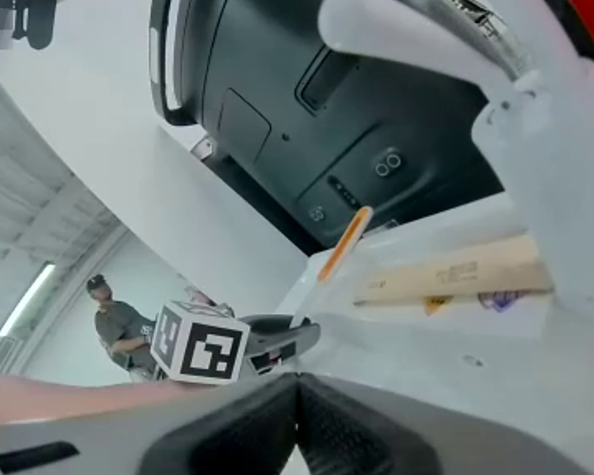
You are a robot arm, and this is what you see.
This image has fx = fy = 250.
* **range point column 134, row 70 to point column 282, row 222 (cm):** 73
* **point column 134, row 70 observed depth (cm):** 68
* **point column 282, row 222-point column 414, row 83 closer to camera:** point column 414, row 83
